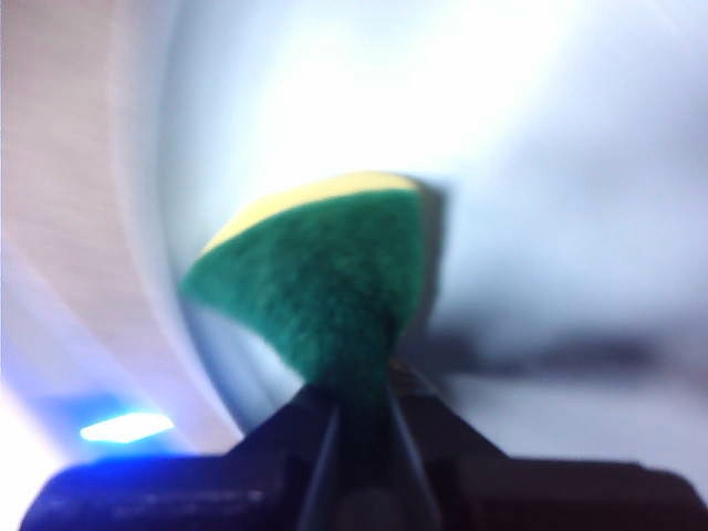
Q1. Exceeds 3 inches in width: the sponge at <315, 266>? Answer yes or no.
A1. No.

